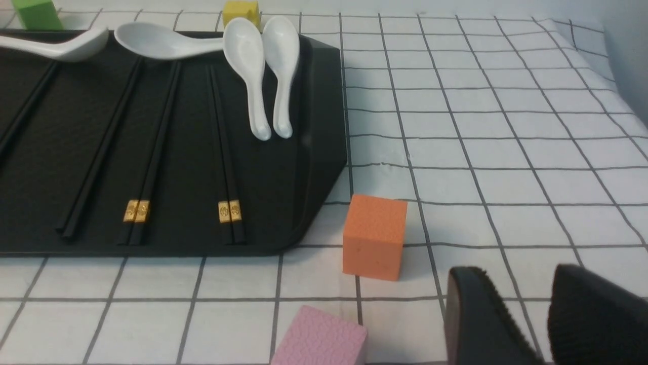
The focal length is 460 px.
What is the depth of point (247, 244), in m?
0.320
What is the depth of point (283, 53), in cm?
45.2
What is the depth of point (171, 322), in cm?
27.8
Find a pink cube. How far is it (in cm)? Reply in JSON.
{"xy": [319, 336], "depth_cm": 22.8}
